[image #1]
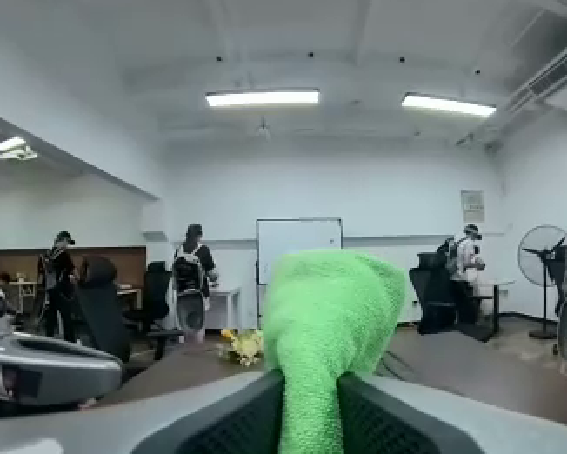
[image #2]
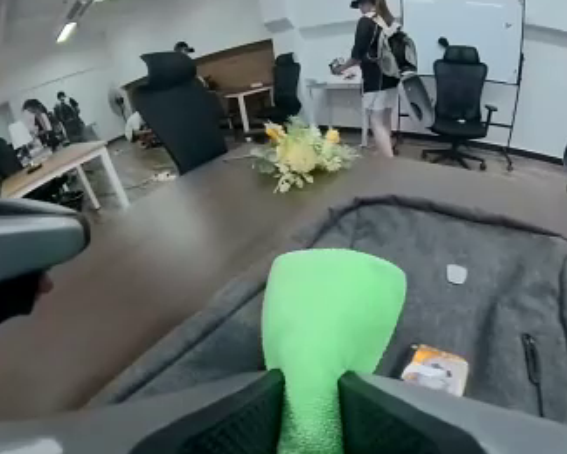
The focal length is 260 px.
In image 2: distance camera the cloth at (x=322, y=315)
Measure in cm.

11 cm

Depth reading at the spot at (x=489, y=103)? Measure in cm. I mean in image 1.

233 cm

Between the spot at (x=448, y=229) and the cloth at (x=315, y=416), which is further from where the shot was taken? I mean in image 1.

the spot at (x=448, y=229)

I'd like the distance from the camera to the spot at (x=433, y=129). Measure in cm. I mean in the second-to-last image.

354 cm

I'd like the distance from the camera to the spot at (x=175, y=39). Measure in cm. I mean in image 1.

239 cm

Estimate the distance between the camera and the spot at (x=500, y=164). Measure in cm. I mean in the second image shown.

210 cm

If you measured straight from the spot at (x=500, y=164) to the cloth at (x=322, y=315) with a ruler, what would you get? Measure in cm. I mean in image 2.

300 cm

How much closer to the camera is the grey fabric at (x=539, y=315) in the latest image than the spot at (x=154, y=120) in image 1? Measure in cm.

343 cm

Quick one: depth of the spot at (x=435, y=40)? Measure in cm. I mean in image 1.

225 cm

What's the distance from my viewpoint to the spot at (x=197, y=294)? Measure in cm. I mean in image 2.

29 cm

